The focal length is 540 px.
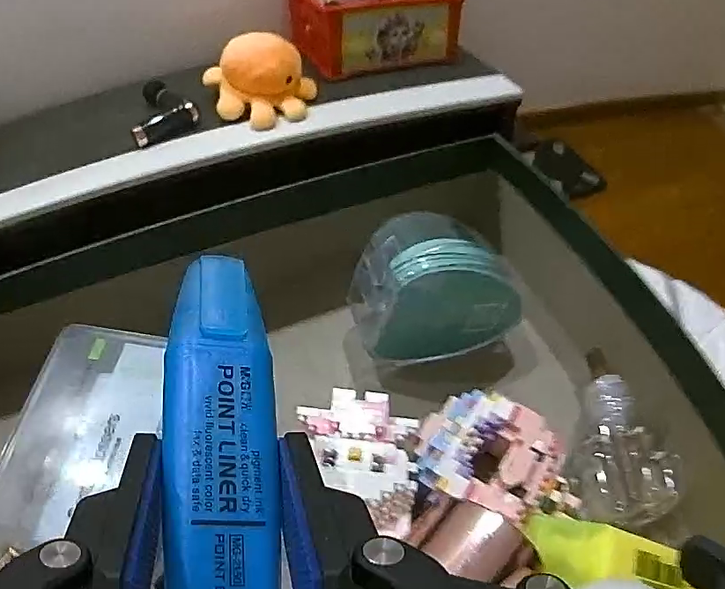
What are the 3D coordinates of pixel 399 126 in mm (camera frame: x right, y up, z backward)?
(79, 307, -976)

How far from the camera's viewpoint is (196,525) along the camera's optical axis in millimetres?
94

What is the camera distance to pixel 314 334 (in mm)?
233

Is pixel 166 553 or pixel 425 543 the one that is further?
pixel 425 543

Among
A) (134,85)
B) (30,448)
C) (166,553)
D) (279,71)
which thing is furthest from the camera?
(134,85)

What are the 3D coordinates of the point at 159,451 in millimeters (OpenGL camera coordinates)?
(-41, -33, -103)

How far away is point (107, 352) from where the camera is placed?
17.9cm

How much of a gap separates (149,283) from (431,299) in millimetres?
110

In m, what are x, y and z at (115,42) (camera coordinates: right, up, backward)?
(-0.478, 0.532, -0.952)

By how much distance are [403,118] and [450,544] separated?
3.008 ft

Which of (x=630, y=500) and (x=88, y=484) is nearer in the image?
(x=88, y=484)

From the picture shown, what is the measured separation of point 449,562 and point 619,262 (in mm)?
132

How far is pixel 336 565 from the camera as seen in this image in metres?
0.075

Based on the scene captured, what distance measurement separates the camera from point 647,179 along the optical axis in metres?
1.607

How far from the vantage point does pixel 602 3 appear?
4.843ft

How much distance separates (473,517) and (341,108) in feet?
2.965

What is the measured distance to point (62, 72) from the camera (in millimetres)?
933

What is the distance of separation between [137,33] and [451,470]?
3.610ft

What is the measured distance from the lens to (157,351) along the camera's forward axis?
182 millimetres

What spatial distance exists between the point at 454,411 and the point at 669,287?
0.555 ft

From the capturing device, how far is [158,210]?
33.83 inches

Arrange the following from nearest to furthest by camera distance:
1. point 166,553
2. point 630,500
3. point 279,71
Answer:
point 166,553 < point 630,500 < point 279,71
